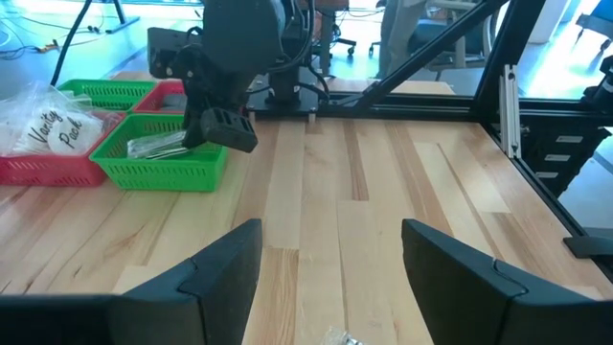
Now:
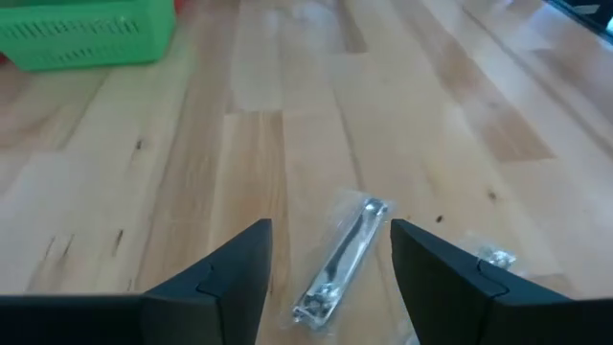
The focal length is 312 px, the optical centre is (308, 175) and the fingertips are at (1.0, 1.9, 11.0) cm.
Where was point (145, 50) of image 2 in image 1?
[207, 184]
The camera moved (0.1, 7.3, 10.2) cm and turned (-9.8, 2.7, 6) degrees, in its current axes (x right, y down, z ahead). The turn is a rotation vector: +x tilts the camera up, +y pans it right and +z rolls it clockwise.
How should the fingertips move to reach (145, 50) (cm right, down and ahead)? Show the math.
Match in image 1: (207, 184)
Lens distortion: small
Without the rotation = (207, 184) rotated by (9.8, -2.7, -6) degrees = (188, 142)
Shift in y = 142 − 50 = 92 px
Pixels from centre = 142 − 175 = -33 px
Depth = (focal length × move down − pixels from centre × move ahead) ÷ shift = (312 × 7.3 − (-33) × 10.2) ÷ 92 = (2277.6 − (-336.6)) ÷ 92 = 2614.2 ÷ 92 = 28.4 cm
Right of the camera ≈ -15.0 cm
Down from the camera ≈ -11.6 cm
Offset = (right, down, depth) − fingertips = (-15.0, -11.6, 28.4) − (1.0, 1.9, 11.0) = (-16.0, -13.5, 17.4) cm
Between the fingers? no
